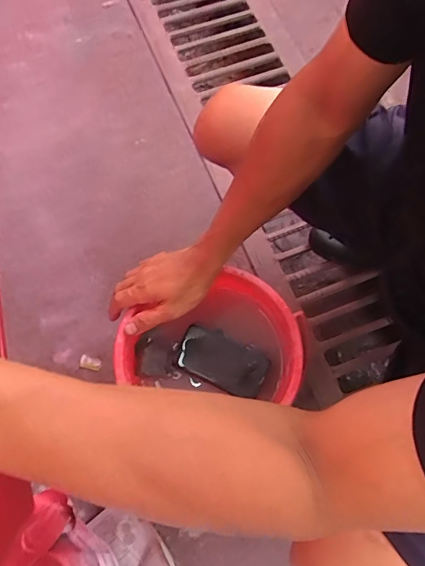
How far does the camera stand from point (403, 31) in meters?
0.374

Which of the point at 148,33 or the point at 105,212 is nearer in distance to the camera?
the point at 105,212

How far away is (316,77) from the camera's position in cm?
39.7

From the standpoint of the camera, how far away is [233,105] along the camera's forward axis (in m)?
0.589

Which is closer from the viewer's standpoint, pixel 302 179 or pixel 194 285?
pixel 302 179

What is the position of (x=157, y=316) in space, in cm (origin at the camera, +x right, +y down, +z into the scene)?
(-7.1, 4.3, 57.0)

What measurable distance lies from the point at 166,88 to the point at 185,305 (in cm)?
65.0

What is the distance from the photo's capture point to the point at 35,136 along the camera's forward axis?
0.960m

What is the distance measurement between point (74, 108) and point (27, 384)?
35.82 inches

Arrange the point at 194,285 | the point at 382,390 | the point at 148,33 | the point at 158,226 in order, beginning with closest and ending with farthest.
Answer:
the point at 382,390
the point at 194,285
the point at 158,226
the point at 148,33

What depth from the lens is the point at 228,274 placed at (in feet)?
2.041

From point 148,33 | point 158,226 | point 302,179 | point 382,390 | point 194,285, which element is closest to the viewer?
point 382,390

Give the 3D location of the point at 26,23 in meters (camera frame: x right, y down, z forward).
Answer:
(-0.463, -0.644, 1.087)

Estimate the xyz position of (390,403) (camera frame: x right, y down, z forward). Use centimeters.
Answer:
(9.3, 6.3, 23.0)

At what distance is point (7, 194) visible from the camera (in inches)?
35.82

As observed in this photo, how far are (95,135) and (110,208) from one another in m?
0.181

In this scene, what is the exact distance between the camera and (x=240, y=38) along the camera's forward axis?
3.487 ft

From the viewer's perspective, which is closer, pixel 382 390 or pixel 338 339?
pixel 382 390

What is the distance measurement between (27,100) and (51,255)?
1.306 feet

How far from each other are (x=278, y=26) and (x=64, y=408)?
111.5 cm

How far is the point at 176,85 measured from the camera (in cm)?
101.0

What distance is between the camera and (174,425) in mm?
237

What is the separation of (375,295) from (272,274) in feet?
0.656
